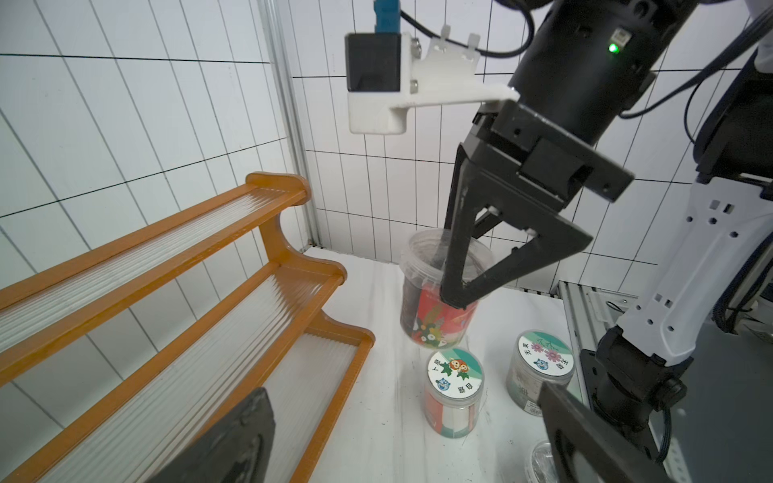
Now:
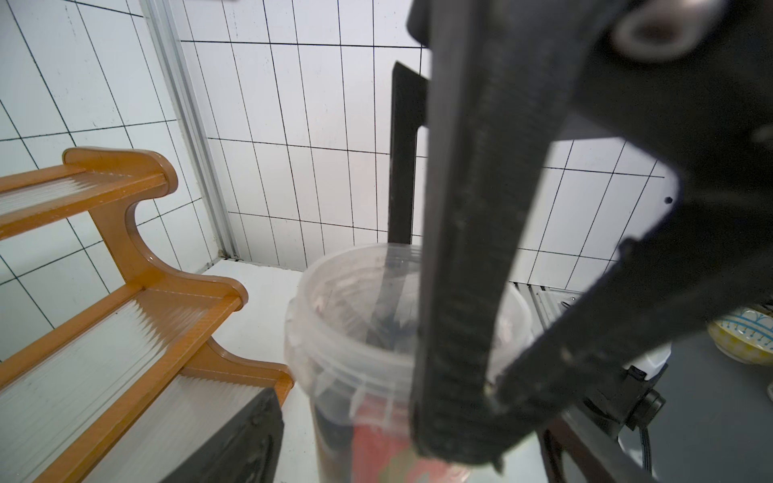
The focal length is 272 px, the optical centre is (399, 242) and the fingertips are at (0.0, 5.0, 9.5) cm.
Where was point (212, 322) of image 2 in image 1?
[326, 292]
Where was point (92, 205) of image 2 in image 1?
[274, 213]
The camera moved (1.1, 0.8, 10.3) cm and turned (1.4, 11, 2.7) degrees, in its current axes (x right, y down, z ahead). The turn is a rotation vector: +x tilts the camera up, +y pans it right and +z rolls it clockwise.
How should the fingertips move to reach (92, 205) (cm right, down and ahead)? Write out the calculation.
Match in image 1: (274, 213)
Lens distortion: small
Without the rotation = (274, 213) rotated by (-1.4, -11, -2.7) degrees = (203, 225)
Shift in x = 203 - 92 = 111 px
Pixels from centre = 203 - 399 = -196 px
Depth = (focal length * move right - pixels from centre * move ahead) / shift = (272 * 1.1 - (-196) * 10.3) / 111 = (299.2 - (-2018.8)) / 111 = 2318 / 111 = 20.9 cm
Right of the camera: about -23.7 cm
Down from the camera: about -2.7 cm
Offset = (right, down, depth) - fingertips = (-23.7, -2.7, 20.9) - (0.0, 5.0, 9.5) = (-23.7, -7.7, 11.4) cm
Would the fingertips close on that exact spot? no
